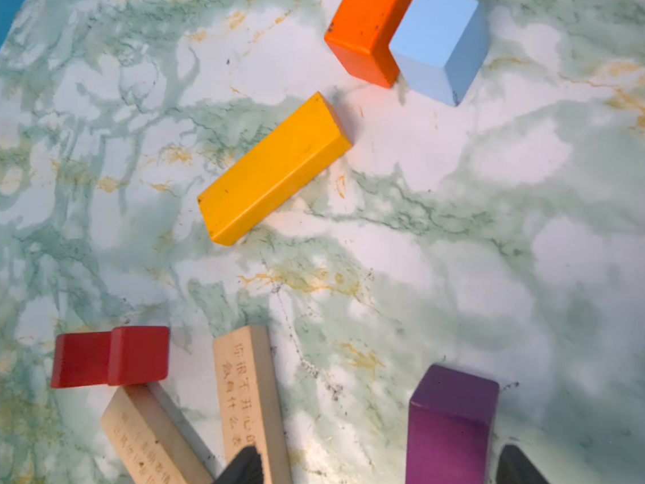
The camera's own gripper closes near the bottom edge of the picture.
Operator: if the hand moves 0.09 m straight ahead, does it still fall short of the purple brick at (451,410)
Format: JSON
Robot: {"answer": false}
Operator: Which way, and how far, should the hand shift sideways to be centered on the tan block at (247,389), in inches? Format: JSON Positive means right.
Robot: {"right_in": -2.3}
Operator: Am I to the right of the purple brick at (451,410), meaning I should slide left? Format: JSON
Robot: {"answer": false}
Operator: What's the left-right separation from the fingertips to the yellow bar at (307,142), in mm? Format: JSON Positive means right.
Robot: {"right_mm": -32}
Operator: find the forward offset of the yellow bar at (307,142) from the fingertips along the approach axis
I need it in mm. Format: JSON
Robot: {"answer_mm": 131}
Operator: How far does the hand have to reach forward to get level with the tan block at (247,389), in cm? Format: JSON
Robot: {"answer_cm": 7.1}
